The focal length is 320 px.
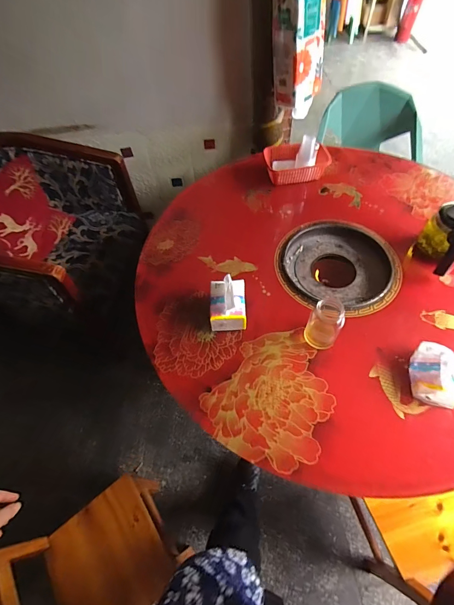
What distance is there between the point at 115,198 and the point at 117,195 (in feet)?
0.079

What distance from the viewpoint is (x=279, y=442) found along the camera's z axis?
2.301 ft

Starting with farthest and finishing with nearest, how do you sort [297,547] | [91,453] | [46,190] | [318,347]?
[46,190] > [91,453] > [297,547] > [318,347]

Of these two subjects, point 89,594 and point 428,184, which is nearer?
point 89,594

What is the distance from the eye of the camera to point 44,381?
1.423m

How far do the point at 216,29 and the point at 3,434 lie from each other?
1.752m

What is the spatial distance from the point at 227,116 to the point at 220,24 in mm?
312

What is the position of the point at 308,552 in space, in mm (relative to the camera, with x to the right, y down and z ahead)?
(283, 863, 1123)

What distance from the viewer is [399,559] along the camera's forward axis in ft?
2.800

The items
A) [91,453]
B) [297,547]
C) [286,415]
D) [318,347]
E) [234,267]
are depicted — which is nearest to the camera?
[286,415]

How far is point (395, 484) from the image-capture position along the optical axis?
0.653 m

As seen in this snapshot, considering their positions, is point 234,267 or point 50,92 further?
point 50,92

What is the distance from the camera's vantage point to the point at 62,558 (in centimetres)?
85.3

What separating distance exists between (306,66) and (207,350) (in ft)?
3.034

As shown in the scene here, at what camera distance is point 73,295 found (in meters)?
1.079

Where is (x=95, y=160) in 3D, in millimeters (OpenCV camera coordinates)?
(-553, -599, 1372)

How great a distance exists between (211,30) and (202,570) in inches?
60.07

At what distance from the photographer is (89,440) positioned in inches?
51.57

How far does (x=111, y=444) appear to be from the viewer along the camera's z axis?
1.285 metres

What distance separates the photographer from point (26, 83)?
136.5 centimetres

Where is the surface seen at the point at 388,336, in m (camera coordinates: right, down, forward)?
(0.410, 0.087, 0.828)

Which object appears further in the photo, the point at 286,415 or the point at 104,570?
the point at 104,570

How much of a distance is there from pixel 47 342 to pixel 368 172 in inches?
56.27
